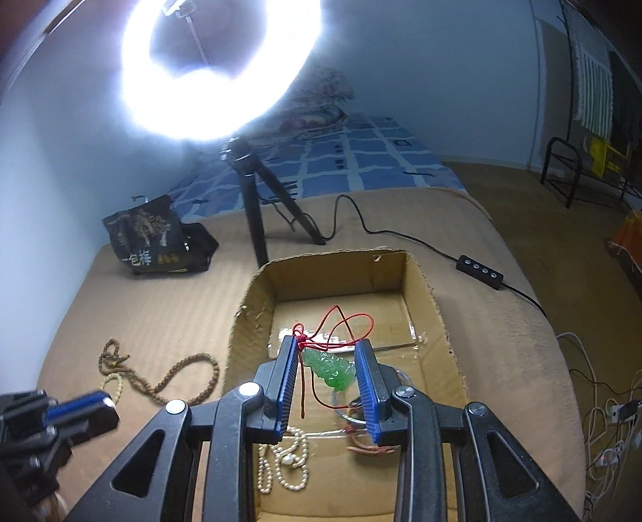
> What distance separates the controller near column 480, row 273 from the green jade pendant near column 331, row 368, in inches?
10.3 in
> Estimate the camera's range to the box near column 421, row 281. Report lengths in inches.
8.7 in
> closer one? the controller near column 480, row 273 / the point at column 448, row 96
the controller near column 480, row 273
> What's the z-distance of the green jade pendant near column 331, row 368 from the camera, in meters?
0.118 m
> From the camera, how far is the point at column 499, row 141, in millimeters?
1191 mm
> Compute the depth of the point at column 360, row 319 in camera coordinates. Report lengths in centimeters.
26.7 cm
